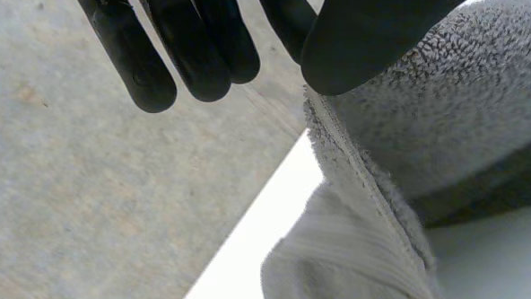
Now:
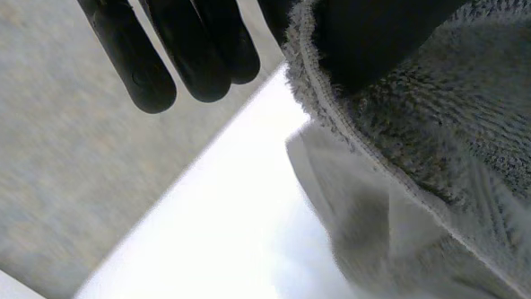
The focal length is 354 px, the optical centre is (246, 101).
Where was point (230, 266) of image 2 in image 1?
out of view
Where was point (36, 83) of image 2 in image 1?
[58, 166]
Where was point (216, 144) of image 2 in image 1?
[252, 215]
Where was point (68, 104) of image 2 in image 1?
[92, 185]
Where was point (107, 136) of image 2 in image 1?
[134, 216]
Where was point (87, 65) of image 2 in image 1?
[111, 142]
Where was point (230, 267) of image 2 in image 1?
out of view
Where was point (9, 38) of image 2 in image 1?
[30, 120]
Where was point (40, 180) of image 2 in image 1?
[63, 274]
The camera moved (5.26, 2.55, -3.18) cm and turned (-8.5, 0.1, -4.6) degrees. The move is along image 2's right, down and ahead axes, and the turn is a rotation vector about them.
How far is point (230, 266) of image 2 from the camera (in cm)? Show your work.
Match in image 1: out of view, so can't triangulate
Estimated depth ≈ 33.7 cm
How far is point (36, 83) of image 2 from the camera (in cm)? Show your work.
Match in image 1: (58, 166)
Lens distortion: small
Corrected for the turn = (58, 166) rotated by (8.5, -0.1, 4.6) degrees = (57, 98)
Parallax in x = 57 - 36 = 21 px
Pixels from centre = 57 - 246 = -189 px
Depth = (focal length · move right - pixels from centre · move ahead) / parallax = (354 · 5.26 - (-189) · (-3.18)) / 21 = (1862.04 - 601.02) / 21 = 1261.02 / 21 = 60.0 cm
